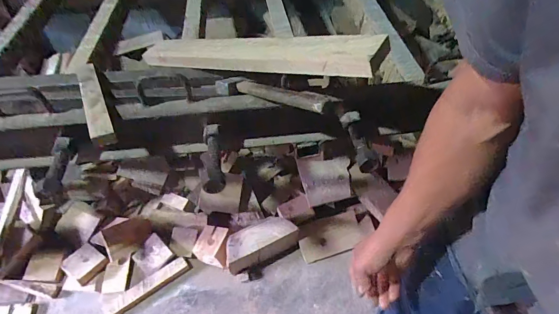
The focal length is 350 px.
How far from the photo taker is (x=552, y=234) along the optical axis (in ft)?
0.911

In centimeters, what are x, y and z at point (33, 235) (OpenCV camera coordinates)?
(-92.0, 29.6, 131.5)

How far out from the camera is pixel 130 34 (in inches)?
66.13

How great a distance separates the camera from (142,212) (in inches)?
56.51

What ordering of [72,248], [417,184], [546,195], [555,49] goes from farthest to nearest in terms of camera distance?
[72,248] → [417,184] → [546,195] → [555,49]

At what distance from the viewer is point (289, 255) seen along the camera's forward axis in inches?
54.02

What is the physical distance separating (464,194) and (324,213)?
97.5cm

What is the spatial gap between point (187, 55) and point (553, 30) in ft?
2.615

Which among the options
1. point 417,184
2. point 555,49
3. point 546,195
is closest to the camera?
point 555,49

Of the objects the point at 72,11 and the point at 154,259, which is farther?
the point at 72,11

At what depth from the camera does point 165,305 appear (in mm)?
1232

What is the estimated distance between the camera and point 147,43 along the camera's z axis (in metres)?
1.691

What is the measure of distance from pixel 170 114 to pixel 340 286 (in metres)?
0.916

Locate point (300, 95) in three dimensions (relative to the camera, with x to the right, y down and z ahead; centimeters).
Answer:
(4.1, -12.4, 70.1)

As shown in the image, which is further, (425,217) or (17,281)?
(17,281)

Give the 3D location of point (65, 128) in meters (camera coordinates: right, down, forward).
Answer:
(-0.447, -0.059, 0.735)

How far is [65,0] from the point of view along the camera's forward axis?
1480mm

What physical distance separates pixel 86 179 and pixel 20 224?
0.910 ft

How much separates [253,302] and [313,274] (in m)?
0.246

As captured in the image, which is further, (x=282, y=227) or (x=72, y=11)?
(x=72, y=11)

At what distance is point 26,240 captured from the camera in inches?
51.23

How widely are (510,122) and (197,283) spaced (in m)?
1.173

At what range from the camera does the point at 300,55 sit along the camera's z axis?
2.174 feet
